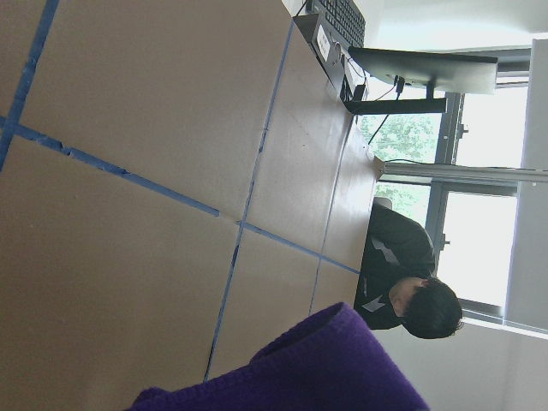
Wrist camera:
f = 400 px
In camera coordinates, pixel (139, 171) has a depth of 0.469 meters.
Measured in 3D, the distance from pixel (26, 253) to pixel (139, 171) is 0.151 meters.
From where the picture was taken, pixel (342, 234) is about 1.162 meters away.
In camera coordinates, pixel (26, 253) has a depth of 0.363 meters.
The depth of pixel (32, 292) is 0.371 meters.
Pixel (162, 107) appears at a camera distance of 0.488 meters.
The distance from the camera to pixel (157, 95) comes out to 0.480 meters.
